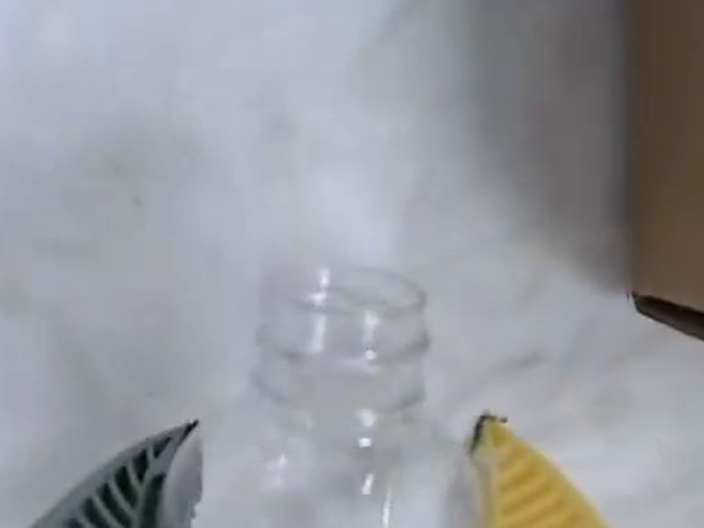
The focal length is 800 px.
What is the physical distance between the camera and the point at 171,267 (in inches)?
5.56

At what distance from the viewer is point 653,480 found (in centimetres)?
15.9

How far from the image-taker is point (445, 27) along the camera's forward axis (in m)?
0.15

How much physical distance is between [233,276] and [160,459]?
4.1cm

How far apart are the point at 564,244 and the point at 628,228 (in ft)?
0.04

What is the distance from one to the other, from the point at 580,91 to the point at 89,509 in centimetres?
11.2

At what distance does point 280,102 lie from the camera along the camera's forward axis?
0.14m

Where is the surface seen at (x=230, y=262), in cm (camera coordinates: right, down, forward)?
(-2.2, 0.0, 14.3)

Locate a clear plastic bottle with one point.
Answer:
(342, 342)

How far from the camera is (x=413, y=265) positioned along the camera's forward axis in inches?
5.88

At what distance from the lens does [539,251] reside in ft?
0.50

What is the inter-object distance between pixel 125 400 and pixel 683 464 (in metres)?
0.11

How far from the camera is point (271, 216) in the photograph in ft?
0.47

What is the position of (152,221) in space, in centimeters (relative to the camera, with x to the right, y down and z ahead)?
(-3.5, -0.8, 14.0)

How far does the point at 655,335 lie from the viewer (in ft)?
0.52
